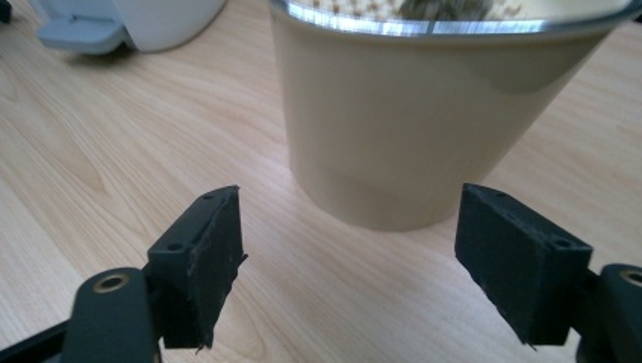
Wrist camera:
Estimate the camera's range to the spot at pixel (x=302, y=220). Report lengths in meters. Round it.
0.21 meters
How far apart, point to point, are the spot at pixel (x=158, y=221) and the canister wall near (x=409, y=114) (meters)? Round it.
0.17 meters
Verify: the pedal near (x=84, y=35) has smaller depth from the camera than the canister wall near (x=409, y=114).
No
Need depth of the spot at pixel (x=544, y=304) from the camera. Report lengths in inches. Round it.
3 inches
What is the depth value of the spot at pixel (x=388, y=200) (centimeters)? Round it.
18 centimeters
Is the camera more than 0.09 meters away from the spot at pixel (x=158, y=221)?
Yes
